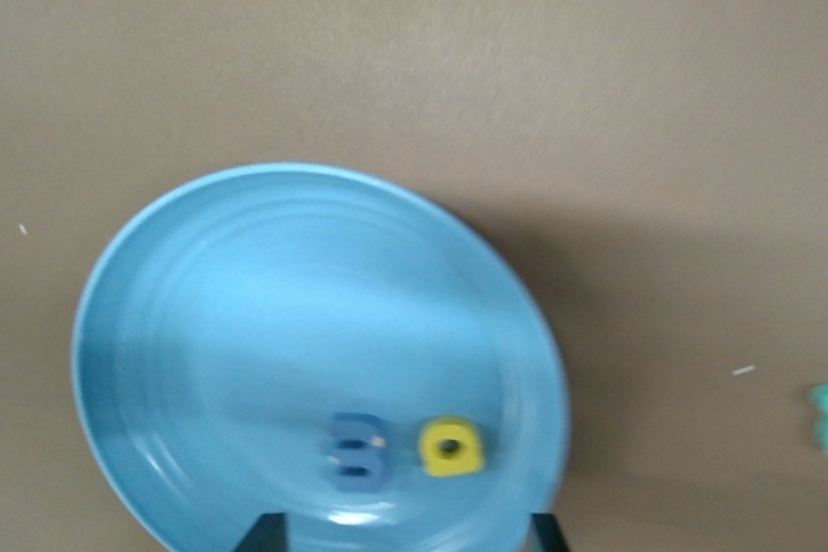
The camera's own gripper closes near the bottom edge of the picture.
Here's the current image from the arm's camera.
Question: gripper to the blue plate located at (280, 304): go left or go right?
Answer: left

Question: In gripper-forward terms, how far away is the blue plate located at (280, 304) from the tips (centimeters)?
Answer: 5.8 centimeters

